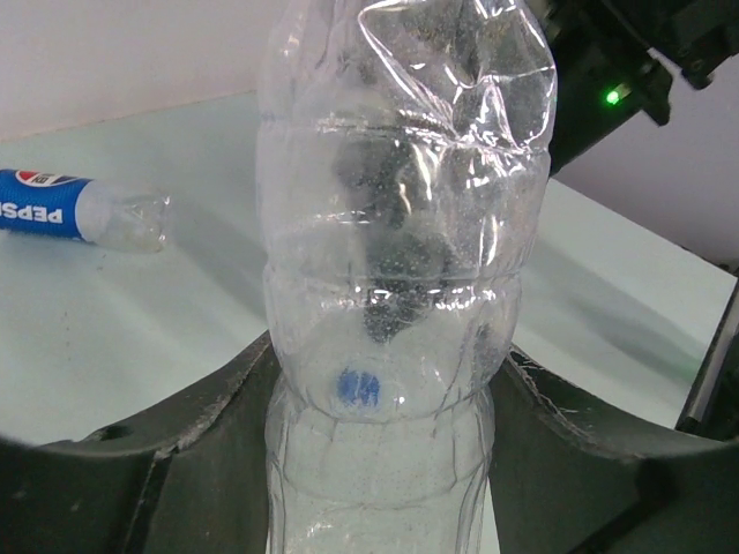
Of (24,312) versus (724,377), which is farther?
(724,377)

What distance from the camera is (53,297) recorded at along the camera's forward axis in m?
0.415

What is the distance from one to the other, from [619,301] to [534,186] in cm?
51.4

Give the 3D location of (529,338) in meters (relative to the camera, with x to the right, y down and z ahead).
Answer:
(0.155, 0.059, 0.470)

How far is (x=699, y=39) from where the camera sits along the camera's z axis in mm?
190

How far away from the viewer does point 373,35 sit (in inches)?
3.14

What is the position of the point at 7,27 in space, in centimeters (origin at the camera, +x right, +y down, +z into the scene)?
(-37.7, -26.1, 53.5)

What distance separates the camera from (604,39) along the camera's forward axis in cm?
20.9

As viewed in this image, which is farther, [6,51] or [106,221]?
[6,51]

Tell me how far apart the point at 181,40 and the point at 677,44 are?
25.81 inches

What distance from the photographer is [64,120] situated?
0.623 metres

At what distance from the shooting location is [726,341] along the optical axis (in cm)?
51.9

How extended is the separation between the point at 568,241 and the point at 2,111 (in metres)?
0.677

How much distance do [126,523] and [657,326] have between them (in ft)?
1.882

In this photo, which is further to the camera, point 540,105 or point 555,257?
point 555,257

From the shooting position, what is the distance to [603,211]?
691mm

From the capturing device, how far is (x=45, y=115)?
0.605 metres
